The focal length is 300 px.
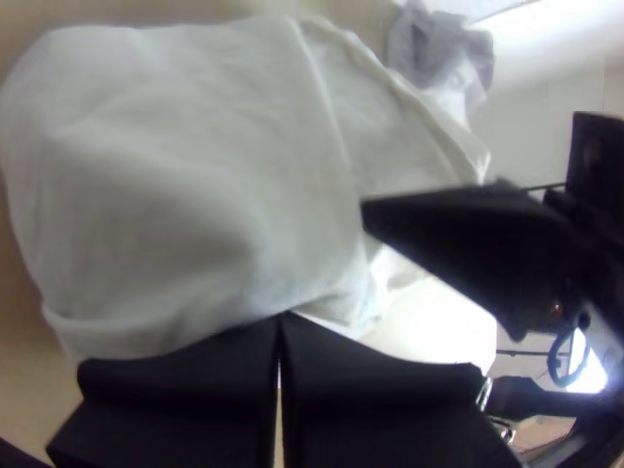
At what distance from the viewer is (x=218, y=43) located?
0.12m

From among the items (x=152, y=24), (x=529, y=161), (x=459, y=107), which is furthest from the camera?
(x=529, y=161)

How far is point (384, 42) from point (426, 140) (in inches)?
10.97

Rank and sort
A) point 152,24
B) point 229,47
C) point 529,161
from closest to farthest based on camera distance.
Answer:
point 229,47 → point 152,24 → point 529,161

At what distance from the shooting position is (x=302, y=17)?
250 millimetres

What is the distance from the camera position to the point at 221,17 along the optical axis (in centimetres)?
19.0

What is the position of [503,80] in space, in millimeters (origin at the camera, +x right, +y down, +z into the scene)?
(984, -763, 1130)

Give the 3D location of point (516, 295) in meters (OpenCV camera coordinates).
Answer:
(0.061, 0.017, 0.072)

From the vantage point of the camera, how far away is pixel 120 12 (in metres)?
0.14

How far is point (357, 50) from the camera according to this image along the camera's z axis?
6.90 inches

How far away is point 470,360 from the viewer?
44.5cm

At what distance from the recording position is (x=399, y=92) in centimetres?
17.2

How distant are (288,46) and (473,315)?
0.49 meters

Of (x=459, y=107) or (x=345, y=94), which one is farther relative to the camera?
(x=459, y=107)

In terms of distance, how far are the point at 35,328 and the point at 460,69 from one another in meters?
0.46

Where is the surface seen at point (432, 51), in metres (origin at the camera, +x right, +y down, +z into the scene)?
(0.178, -0.258, 0.345)

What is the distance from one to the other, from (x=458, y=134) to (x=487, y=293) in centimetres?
14.5

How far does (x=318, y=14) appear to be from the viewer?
26.7 cm

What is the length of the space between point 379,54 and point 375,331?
32.8 cm

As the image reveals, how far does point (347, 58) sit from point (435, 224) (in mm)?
148

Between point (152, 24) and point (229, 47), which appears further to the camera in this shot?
point (152, 24)

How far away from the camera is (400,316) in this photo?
297 millimetres

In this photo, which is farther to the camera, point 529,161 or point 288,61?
point 529,161
